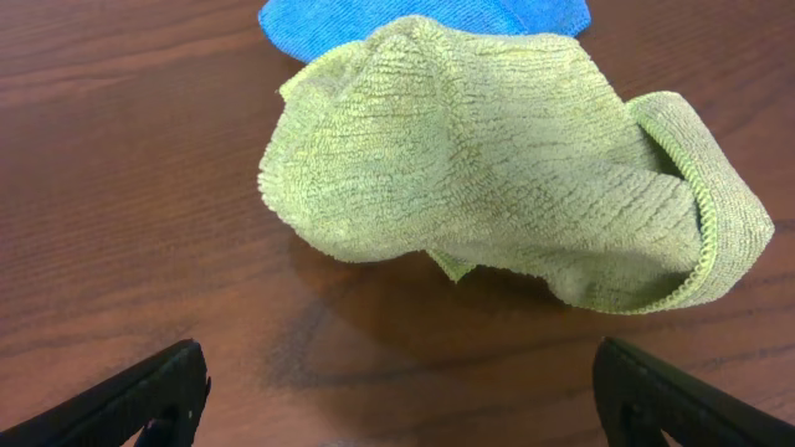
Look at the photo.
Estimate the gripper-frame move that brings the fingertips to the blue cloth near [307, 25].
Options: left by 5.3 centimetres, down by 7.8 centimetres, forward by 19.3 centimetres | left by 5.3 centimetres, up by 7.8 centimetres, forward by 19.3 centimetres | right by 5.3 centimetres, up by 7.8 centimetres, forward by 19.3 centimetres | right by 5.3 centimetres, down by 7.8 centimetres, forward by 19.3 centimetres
left by 5.3 centimetres, up by 7.8 centimetres, forward by 19.3 centimetres
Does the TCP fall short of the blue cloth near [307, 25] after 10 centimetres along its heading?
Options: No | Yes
Yes
